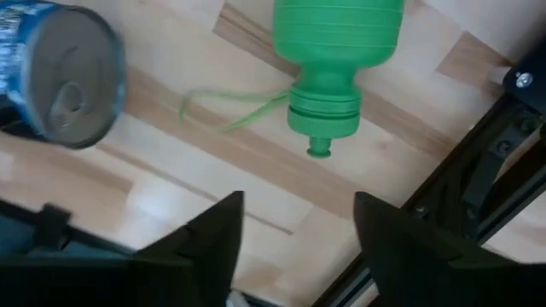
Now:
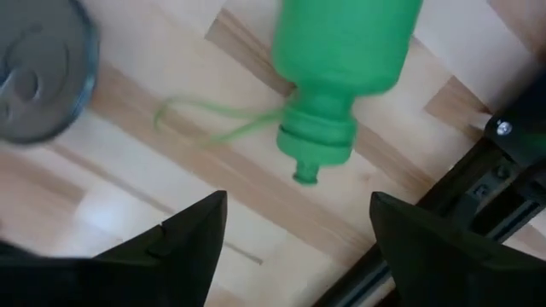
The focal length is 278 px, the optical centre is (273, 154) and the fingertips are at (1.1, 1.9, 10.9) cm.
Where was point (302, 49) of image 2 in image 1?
[297, 33]
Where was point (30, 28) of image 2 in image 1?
[68, 50]
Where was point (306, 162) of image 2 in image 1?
[317, 137]
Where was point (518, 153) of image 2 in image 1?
[541, 105]
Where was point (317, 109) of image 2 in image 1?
[322, 86]
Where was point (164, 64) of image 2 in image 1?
[180, 61]
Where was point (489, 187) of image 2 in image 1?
[512, 143]
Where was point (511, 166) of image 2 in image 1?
[537, 119]
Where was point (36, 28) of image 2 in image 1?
[72, 49]
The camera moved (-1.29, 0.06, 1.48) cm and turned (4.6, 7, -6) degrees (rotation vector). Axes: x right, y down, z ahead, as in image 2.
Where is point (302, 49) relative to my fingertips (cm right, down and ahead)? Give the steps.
Same point in image 1: (297, 33)
Lens distortion: small
Corrected for the turn = (297, 33) rotated by (-4.6, -7, 6) degrees = (274, 61)
Shift in x = 274 - 302 = -28 px
Pixels from centre = 274 - 273 = 1 px
Depth = (focal length * move right - pixels from centre * move ahead) / shift = (278 * (-1.29) - 1 * 1.48) / (-28) = (-358.62 - 1.48) / (-28) = -360.1 / (-28) = 12.9 cm
Right of the camera = (x - centre x) * depth / focal length = (302 - 273) * 12.9 / 278 = 1.3 cm
Down from the camera = (y - centre y) * depth / focal length = (49 - 154) * 12.9 / 278 = -4.9 cm
Offset = (right, down, depth) - fingertips = (1.3, -4.9, 12.9) - (1.1, 1.9, 10.9) = (0.2, -6.8, 2.0) cm
Between the fingers? no
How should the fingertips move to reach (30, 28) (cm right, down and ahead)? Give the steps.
Same point in image 1: (68, 50)
Lens distortion: small
Corrected for the turn = (68, 50) rotated by (-4.6, -7, 6) degrees = (30, 42)
Shift in y = 42 - 28 = 14 px
Pixels from centre = 42 - 154 = -112 px
Depth = (focal length * move down - pixels from centre * move ahead) / shift = (278 * 0.06 - (-112) * 1.48) / 14 = (16.68 - (-165.76)) / 14 = 182.44 / 14 = 13.0 cm
Right of the camera = (x - centre x) * depth / focal length = (30 - 273) * 13.0 / 278 = -11.4 cm
Down from the camera = (y - centre y) * depth / focal length = (28 - 154) * 13.0 / 278 = -5.9 cm
Offset = (right, down, depth) - fingertips = (-11.4, -5.9, 13.0) - (1.1, 1.9, 10.9) = (-12.5, -7.8, 2.1) cm
Between the fingers? no
